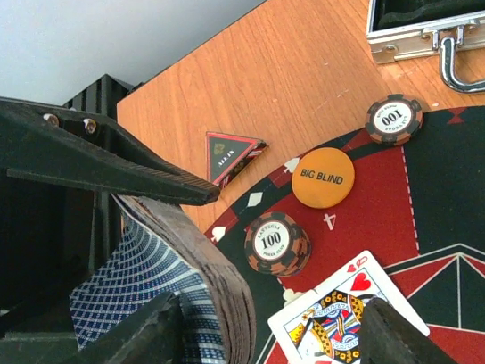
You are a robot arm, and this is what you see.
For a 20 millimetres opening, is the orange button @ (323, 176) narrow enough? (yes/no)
no
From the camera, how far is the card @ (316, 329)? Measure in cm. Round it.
23
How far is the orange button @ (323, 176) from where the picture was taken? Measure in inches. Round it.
10
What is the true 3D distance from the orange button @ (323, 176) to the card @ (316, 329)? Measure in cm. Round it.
11
